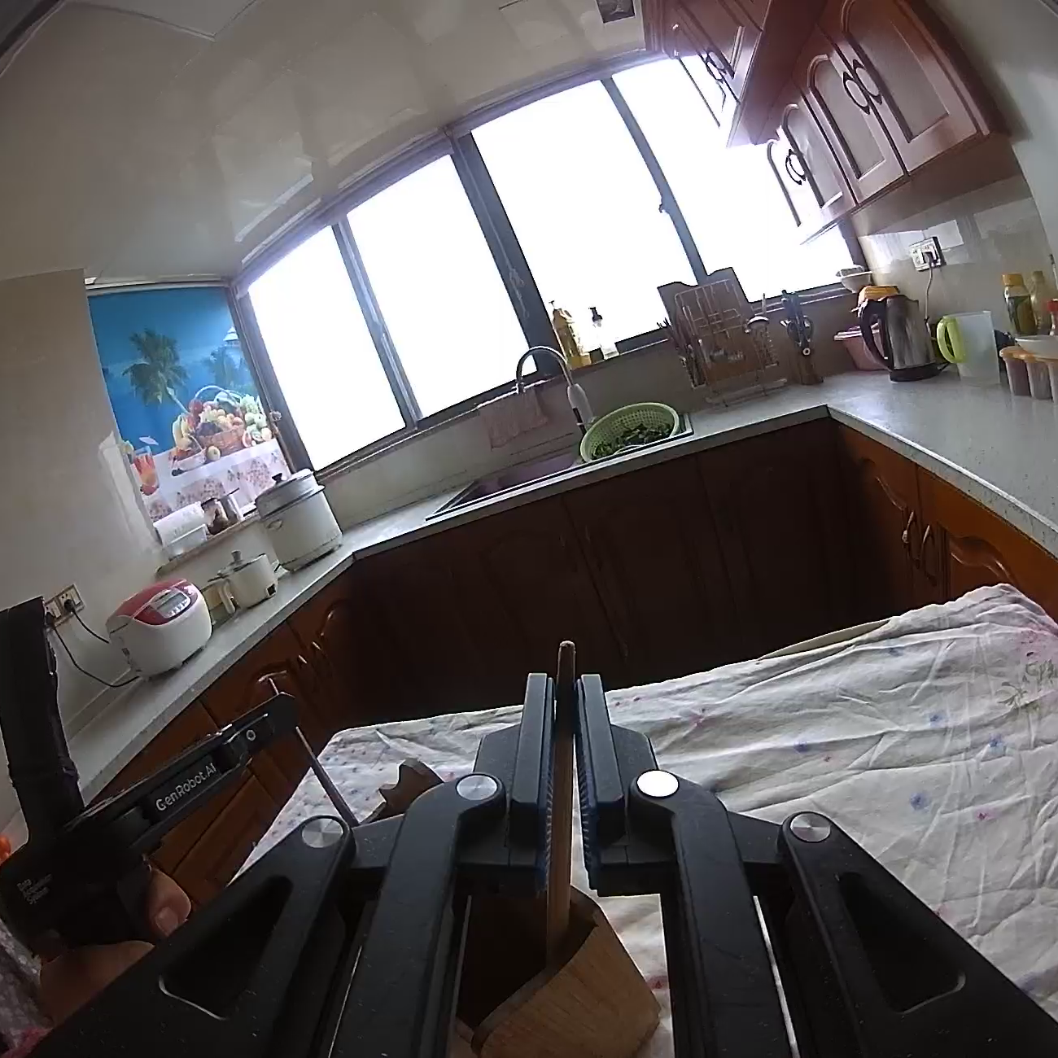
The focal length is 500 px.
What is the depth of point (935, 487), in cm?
58.4
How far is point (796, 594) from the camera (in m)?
1.238
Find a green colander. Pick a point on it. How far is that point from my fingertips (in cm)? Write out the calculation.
Where the fingertips would meet: at (560, 697), depth ≈ 12.9 cm
Green colander: at (607, 427), depth ≈ 149.6 cm
Forward = object depth - fingertip depth = 149.6 - 12.9 = 136.7 cm
Right of the fingertips ≈ 15.5 cm
Down from the fingertips ≈ -43.8 cm
Total distance = √(forward² + right² + down²) = √(136.7² + 15.5² + (-43.8)²) = 144.4 cm
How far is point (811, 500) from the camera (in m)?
1.126
